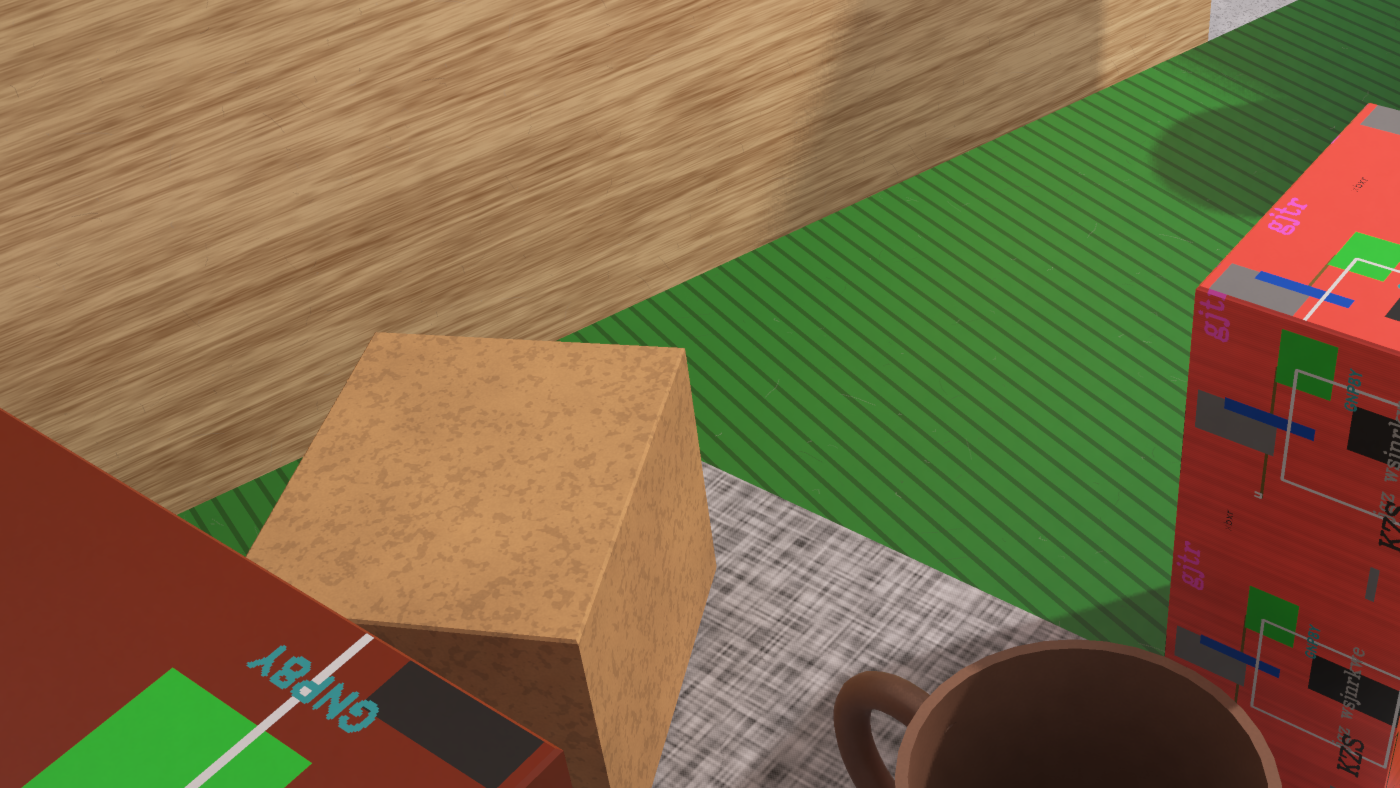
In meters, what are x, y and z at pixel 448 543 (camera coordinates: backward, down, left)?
(-0.479, 0.041, 0.068)

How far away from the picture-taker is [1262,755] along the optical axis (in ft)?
1.33

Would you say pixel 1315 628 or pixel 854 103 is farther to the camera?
pixel 854 103

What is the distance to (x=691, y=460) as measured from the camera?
1.809ft

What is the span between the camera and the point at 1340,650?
454 millimetres

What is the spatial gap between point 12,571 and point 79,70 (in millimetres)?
531

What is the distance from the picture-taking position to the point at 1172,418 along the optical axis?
63.1cm

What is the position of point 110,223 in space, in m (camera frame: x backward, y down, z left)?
(-0.825, -0.080, 0.275)

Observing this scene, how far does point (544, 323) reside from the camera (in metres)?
1.00

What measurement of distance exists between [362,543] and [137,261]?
0.41 meters

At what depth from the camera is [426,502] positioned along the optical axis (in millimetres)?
493

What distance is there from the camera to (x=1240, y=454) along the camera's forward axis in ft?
1.44

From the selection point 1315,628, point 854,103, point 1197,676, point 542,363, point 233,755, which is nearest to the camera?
point 233,755

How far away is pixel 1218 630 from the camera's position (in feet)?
1.57

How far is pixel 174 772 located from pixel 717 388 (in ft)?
1.38

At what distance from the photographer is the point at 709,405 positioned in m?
0.67

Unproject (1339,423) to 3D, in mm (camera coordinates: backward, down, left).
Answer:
(-413, 7, -150)

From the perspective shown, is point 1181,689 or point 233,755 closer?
point 233,755

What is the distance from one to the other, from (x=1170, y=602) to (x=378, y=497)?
0.728 feet

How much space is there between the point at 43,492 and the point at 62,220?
0.53 meters

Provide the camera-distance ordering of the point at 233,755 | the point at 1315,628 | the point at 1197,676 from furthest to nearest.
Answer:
the point at 1315,628 > the point at 1197,676 > the point at 233,755

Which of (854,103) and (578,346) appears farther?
(854,103)

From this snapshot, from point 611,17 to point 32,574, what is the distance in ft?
2.17
